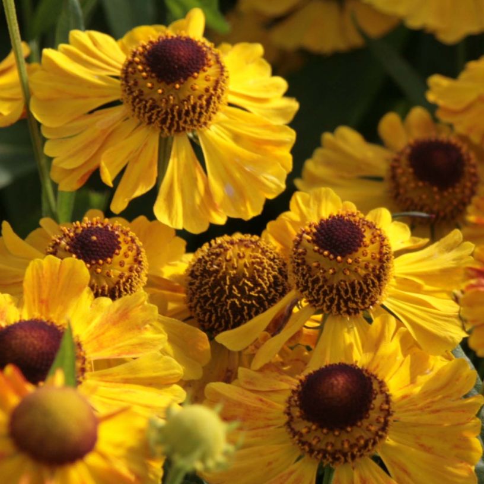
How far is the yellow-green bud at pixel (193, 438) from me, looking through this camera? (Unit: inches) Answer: The camera is 9.1 in from the yellow-green bud at pixel (193, 438).
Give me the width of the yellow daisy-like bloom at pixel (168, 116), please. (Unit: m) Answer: I'd estimate 0.058 m.
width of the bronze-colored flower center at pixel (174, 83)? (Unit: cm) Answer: Around 2.1 cm, I'd say.
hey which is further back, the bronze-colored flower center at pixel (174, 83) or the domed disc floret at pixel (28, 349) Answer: It's the bronze-colored flower center.
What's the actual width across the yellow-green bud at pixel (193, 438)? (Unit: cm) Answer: Close to 1.2 cm.
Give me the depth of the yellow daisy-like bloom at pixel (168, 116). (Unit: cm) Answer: Close to 34.5 cm.
